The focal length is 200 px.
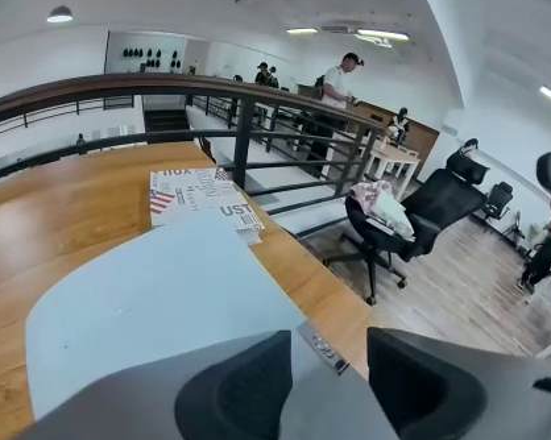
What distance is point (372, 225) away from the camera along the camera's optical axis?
1.012 metres

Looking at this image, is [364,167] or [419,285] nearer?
[419,285]

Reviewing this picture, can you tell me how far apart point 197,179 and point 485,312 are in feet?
7.883

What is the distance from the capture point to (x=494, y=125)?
8.067 ft

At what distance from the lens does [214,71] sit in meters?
6.052

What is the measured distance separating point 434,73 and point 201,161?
5.757 m

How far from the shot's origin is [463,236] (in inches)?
91.48

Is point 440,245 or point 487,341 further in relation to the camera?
point 440,245

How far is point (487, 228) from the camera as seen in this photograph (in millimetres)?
2976

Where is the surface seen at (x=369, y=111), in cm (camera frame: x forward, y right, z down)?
(485.0, 249.4, -316.8)

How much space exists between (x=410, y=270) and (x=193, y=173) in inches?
71.29

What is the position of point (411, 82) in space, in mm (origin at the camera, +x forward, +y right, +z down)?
(3710, 3170, -3627)

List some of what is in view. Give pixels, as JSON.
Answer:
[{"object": "pale cover", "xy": [149, 295]}]

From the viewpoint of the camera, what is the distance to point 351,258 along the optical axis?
1.350 meters

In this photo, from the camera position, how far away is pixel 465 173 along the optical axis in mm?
959

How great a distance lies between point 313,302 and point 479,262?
3.088 m

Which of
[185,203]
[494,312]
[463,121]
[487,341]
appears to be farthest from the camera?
[463,121]

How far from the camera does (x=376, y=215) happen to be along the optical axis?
1122 mm
